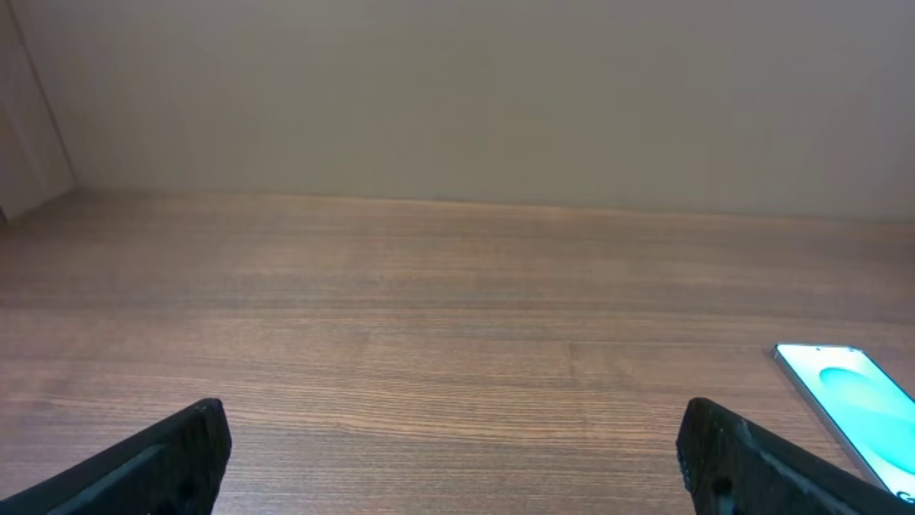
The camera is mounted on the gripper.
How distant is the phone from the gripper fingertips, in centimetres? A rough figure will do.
It measures 37 centimeters.
